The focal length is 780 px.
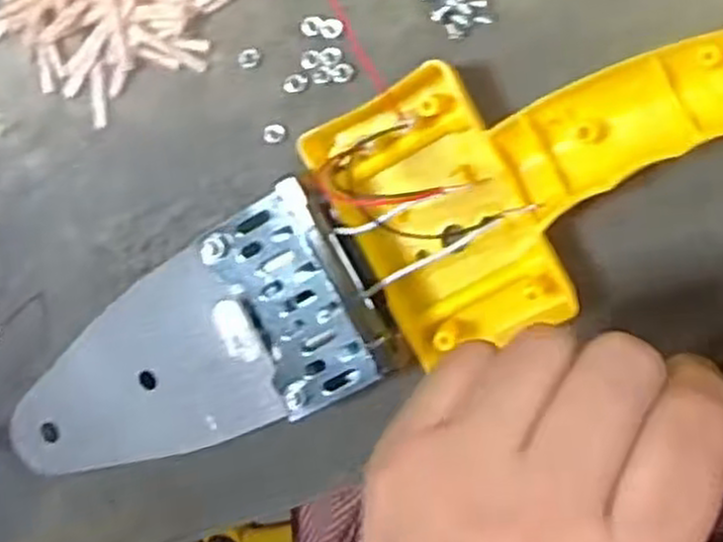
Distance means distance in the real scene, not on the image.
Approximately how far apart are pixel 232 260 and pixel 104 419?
8.6 cm

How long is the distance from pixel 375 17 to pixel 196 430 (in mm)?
168

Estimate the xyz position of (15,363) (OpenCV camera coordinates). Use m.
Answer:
(-0.142, 0.037, 0.335)

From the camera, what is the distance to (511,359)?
0.184 meters

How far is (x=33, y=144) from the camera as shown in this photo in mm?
323

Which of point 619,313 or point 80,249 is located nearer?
point 619,313

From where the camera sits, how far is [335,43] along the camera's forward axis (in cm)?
29.1

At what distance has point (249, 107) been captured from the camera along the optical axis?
30.2cm

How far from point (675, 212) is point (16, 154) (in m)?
0.259

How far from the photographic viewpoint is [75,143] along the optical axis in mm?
319

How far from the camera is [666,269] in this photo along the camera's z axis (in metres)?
0.283

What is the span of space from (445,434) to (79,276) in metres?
0.198

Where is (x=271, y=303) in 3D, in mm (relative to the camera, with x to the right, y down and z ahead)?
(-32, 11, 284)

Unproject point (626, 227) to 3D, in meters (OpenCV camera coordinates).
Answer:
(0.097, -0.016, 0.280)

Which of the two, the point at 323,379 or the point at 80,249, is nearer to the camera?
the point at 323,379

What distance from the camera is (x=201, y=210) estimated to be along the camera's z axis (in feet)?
1.025

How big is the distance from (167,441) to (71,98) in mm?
139

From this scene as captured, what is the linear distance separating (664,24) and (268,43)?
0.146m

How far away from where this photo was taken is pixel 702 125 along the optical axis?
243 mm

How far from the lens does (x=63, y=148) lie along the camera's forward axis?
1.051 ft
